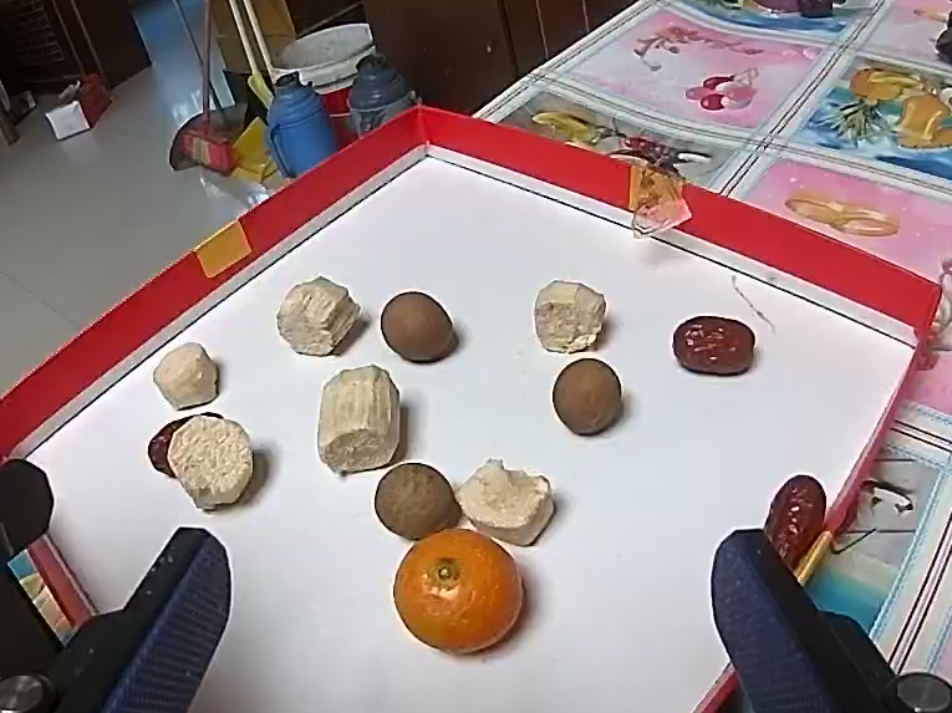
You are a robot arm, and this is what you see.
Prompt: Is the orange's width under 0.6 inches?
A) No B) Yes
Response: A) No

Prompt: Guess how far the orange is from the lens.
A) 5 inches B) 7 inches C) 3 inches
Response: B) 7 inches

